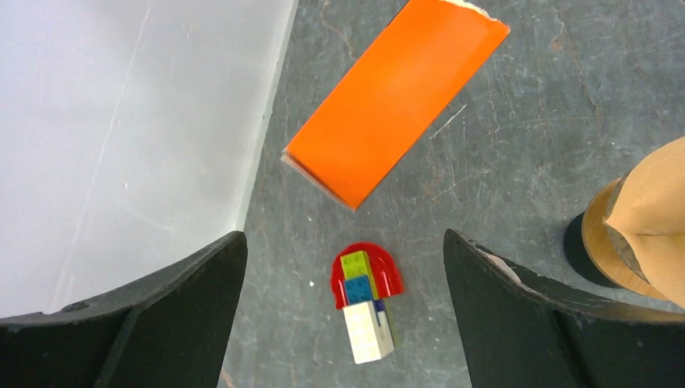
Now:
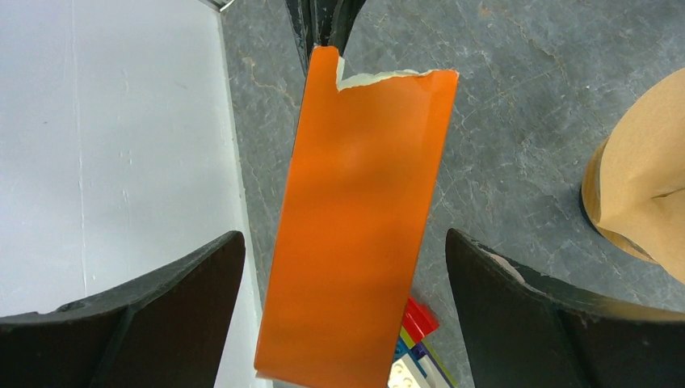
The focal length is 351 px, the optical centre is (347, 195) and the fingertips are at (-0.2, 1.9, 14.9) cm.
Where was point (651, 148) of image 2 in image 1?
[662, 187]
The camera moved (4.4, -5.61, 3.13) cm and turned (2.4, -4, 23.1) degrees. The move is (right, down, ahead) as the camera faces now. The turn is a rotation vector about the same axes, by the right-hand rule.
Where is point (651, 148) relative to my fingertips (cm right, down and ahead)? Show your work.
Same point in image 1: (662, 187)
Lens distortion: small
With the camera's turn undone = (662, 187) rotated by (-2.4, 4, -23.1) degrees = (678, 66)
Parallax in y = 66 - 148 = -82 px
Pixels from centre = 66 - 195 = -129 px
Depth = (focal length · move down - pixels from centre · move ahead) / parallax = (351 · (-5.61) - (-129) · 3.13) / (-82) = (-1969.11 - (-403.77)) / (-82) = -1565.34 / (-82) = 19.1 cm
Right of the camera ≈ 16.8 cm
Down from the camera ≈ -2.6 cm
Offset = (right, down, depth) - fingertips = (16.8, -2.6, 19.1) - (-0.2, 1.9, 14.9) = (17.0, -4.5, 4.2) cm
If I closed now, would that point be between the fingertips? no
